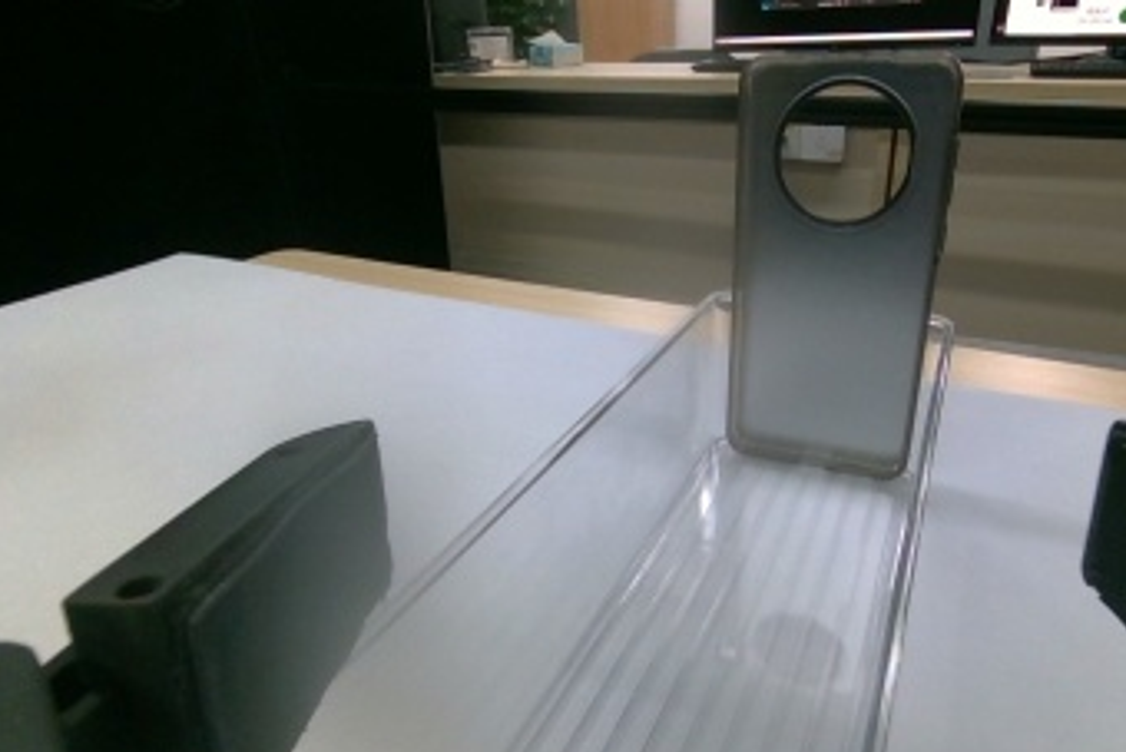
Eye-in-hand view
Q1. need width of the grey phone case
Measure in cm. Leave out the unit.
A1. 7.7

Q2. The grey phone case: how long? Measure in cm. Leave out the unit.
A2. 16.3

